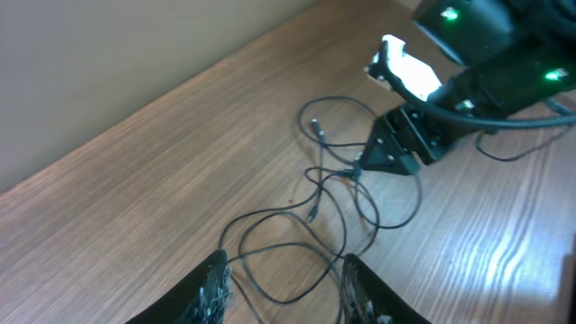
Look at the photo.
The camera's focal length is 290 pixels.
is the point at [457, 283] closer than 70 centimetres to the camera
yes
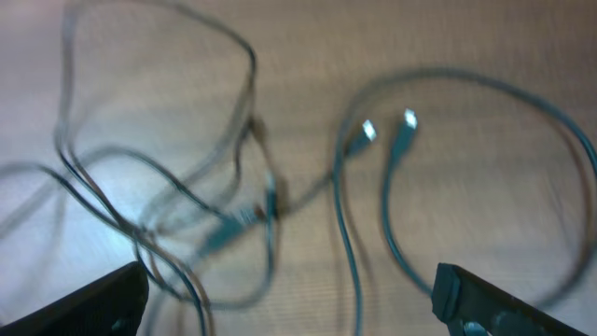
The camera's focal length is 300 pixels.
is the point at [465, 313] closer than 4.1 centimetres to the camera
no
